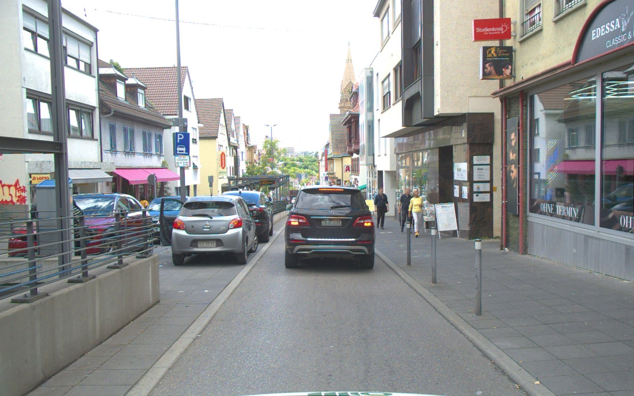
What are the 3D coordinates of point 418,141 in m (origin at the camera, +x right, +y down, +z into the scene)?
(4.21, -2.23, 23.37)

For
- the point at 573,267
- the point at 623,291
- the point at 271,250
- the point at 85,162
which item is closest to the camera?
the point at 623,291

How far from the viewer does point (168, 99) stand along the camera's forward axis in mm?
47858

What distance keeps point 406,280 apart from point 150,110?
35547mm

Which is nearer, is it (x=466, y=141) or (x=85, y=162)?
(x=466, y=141)

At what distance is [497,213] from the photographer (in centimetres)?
1625

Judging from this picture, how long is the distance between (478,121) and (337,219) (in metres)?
7.39

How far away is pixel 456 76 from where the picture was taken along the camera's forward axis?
16.0 m

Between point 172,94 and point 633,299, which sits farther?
point 172,94

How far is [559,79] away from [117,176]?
29534mm

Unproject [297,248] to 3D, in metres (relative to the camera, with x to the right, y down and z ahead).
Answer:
(-0.48, 1.01, 10.55)

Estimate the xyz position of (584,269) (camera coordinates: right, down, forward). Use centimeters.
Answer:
(457, 124, 930)

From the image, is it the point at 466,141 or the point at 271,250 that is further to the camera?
the point at 466,141

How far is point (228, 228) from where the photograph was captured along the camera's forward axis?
1140cm

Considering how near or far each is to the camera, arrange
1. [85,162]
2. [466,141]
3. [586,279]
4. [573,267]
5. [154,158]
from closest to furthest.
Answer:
[586,279]
[573,267]
[466,141]
[85,162]
[154,158]

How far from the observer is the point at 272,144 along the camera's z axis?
51743 millimetres

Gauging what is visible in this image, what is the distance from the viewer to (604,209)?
8.84 meters

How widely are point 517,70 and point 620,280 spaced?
18.8ft

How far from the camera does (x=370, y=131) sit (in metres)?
42.8

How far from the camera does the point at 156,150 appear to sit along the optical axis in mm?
41509

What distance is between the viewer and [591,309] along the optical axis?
6643 millimetres

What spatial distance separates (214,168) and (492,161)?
5407cm

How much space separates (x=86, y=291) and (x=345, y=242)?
20.0ft
